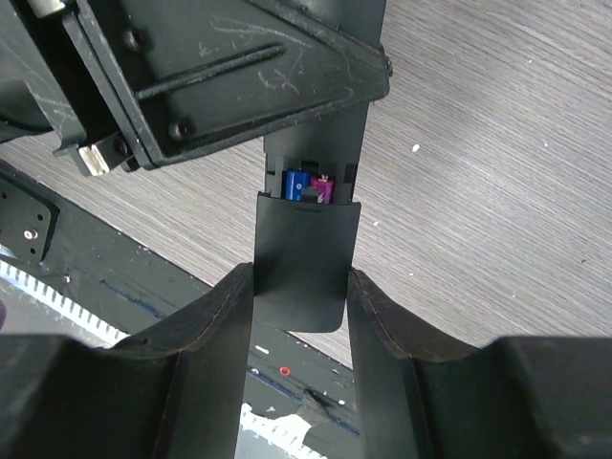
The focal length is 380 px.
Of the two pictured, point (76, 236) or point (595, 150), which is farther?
point (76, 236)

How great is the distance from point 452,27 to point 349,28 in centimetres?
14.9

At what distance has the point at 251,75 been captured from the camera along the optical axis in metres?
0.121

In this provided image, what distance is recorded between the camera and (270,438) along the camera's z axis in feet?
1.240

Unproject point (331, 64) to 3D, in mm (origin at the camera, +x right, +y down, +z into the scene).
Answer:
(8, -52, 118)

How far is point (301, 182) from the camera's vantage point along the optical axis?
0.453 ft

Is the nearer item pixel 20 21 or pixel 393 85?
pixel 20 21

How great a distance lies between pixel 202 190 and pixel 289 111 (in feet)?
0.649

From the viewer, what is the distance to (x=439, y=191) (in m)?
0.265

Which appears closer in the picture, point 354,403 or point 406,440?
point 406,440

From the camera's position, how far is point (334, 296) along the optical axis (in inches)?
5.90

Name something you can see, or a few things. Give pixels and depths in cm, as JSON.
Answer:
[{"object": "remote", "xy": [316, 148], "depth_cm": 13.6}, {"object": "black battery cover", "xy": [304, 249], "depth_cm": 14.2}, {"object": "purple battery", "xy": [325, 191], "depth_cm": 14.0}]

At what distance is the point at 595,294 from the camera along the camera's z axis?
0.265 m

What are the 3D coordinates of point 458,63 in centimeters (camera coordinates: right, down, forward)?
(9.6, -10.5, 23.6)

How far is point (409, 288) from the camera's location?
295 mm

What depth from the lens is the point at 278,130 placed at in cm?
13.6

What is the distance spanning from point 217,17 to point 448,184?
0.198m

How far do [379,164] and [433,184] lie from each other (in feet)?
0.133
